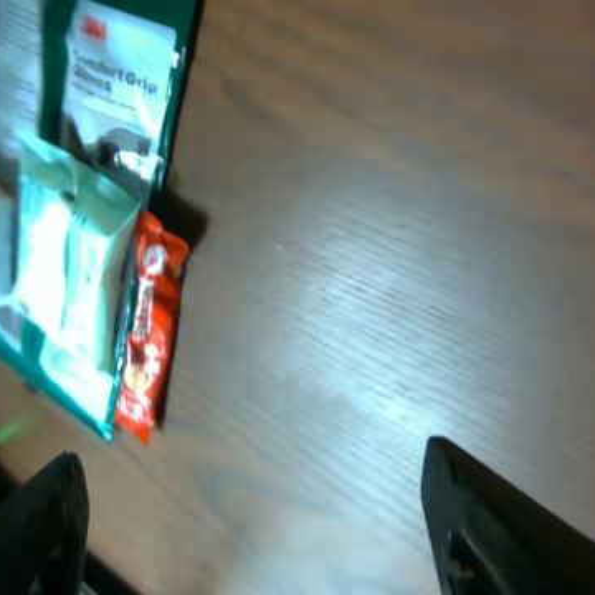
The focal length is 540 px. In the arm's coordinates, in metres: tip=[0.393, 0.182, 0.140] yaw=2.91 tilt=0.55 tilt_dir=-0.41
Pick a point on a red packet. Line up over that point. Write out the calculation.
Red packet: pixel (159, 247)
Where the gripper would land: (437, 276)
Error right in the picture ≈ -0.133 m
Error up in the picture ≈ -0.003 m
Picture right, in the arm's axes = (cos(yaw), sin(yaw)) = (cos(2.91), sin(2.91)) = (-0.973, 0.230)
Picture up, in the arm's axes = (-sin(yaw), cos(yaw)) = (-0.230, -0.973)
Move = error right × picture right + error up × picture up = -0.133 × (-0.973, 0.230) + (-0.003) × (-0.230, -0.973) = (0.130, -0.028) m
Target = tip + move = (0.393, 0.182) + (0.130, -0.028) = (0.523, 0.154) m
Length of the move = √(0.130² + (-0.028)²) = 0.133 m
Lined up before the move (within 0.02 m)? 0.133 ≥ 0.02, so no
